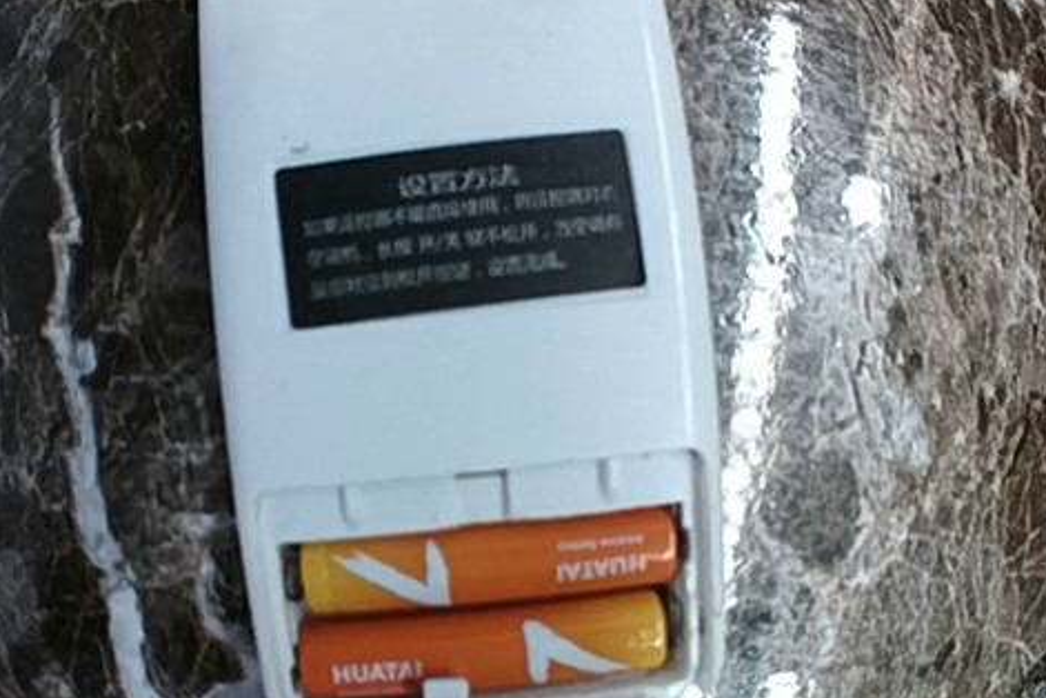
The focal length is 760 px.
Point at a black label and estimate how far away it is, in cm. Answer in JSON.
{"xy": [458, 227], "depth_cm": 7.6}
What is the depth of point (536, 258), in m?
0.076
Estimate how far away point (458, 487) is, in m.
0.078
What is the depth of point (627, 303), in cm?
7.7
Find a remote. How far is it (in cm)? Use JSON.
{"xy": [454, 56], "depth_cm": 7.5}
